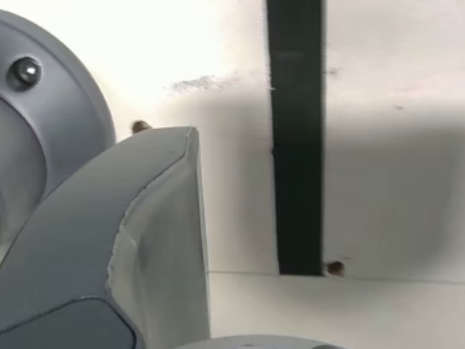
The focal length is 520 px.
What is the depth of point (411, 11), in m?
0.17
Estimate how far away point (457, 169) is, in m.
0.20
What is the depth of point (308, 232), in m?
0.22
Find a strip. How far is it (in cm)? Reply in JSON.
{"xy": [296, 88], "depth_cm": 19.1}
